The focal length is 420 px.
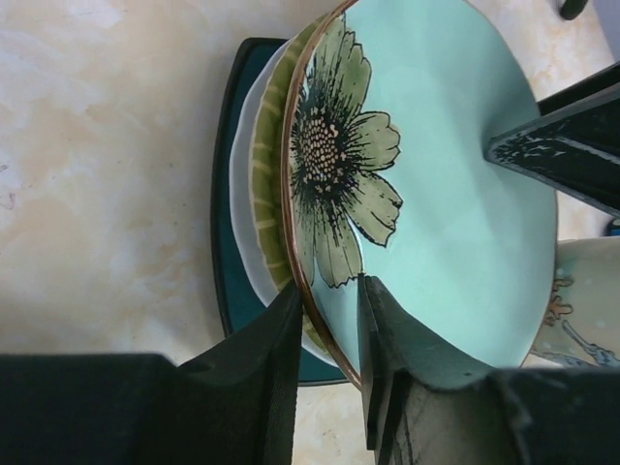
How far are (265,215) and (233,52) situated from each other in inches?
5.01

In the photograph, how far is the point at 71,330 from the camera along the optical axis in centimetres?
18.9

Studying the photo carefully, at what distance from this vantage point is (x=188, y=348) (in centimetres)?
21.3

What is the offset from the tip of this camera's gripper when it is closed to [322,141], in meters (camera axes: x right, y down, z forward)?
(-0.004, -0.054, 0.011)

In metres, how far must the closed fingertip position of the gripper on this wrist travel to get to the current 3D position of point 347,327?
0.017

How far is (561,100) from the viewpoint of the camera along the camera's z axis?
0.235m

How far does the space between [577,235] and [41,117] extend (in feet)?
1.395

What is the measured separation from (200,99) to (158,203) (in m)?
0.058

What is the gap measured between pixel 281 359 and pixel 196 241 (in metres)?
0.139

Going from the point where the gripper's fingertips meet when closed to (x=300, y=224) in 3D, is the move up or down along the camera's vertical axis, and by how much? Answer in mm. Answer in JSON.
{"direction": "up", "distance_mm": 22}

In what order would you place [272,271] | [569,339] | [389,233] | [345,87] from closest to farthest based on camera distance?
[272,271]
[345,87]
[389,233]
[569,339]

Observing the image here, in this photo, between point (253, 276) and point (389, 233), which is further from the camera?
point (389, 233)

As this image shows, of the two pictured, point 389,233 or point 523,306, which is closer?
point 389,233

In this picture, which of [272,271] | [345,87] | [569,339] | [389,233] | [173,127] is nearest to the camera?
[272,271]

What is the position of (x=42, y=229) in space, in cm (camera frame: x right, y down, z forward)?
(-11.4, -0.1, 18.5)

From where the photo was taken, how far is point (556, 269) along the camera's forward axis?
242 mm

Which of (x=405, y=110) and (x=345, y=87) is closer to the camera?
(x=345, y=87)

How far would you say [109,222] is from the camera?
7.77 inches

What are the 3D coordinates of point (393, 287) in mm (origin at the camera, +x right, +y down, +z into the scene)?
(38, 24, 185)

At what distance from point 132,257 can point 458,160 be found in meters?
0.169

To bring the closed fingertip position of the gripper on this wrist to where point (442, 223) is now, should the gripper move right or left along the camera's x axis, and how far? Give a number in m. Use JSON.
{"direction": "right", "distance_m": 0.057}

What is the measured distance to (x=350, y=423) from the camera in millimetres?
257

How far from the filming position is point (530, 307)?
0.742 feet

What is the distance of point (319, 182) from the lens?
0.520 ft

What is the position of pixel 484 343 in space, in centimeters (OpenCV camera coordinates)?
(9.0, 5.7, 21.0)

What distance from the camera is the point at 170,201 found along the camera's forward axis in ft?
0.689

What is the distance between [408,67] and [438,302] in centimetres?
11.2
